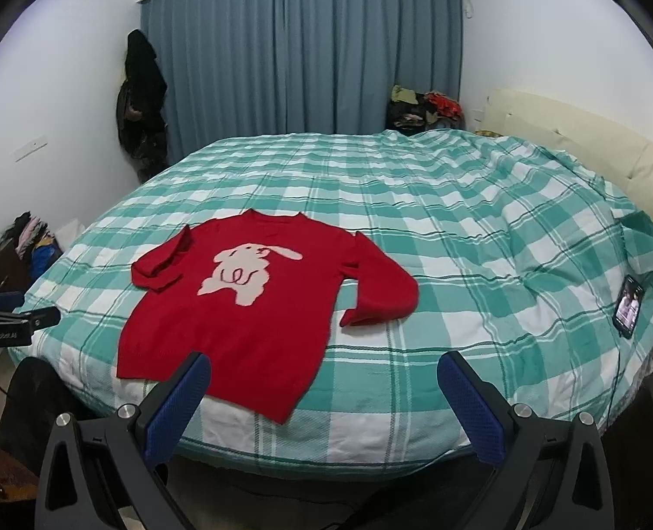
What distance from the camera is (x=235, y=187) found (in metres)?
0.85

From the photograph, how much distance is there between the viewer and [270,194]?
79.7cm

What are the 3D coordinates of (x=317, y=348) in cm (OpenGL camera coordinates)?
(-1.3, -11.4, -35.2)

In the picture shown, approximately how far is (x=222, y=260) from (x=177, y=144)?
2647mm

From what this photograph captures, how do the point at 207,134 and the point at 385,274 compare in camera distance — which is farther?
the point at 207,134

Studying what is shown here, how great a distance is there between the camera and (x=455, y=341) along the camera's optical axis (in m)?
0.37

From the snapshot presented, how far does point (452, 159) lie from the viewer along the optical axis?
1.05 meters

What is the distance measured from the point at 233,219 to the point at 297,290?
31.2cm

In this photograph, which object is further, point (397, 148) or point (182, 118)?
point (182, 118)

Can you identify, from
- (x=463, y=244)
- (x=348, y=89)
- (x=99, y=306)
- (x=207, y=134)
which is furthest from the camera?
(x=207, y=134)

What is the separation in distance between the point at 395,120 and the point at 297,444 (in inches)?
97.14

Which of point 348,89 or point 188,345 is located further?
point 348,89

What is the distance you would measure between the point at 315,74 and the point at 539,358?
8.391 feet

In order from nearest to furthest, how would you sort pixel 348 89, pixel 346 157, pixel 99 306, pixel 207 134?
pixel 99 306 < pixel 346 157 < pixel 348 89 < pixel 207 134

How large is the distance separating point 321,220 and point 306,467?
0.54m

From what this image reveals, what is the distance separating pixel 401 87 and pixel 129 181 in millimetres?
2868

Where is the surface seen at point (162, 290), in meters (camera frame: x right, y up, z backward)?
(-0.305, -0.045, -0.430)

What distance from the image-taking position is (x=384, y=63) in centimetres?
181.7

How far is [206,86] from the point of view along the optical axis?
198.4 cm

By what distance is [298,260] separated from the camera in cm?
53.2

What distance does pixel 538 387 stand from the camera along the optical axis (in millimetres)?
274

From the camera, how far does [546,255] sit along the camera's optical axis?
47.1 centimetres

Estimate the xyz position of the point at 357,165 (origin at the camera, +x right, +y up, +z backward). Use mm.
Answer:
(134, 424, -1074)
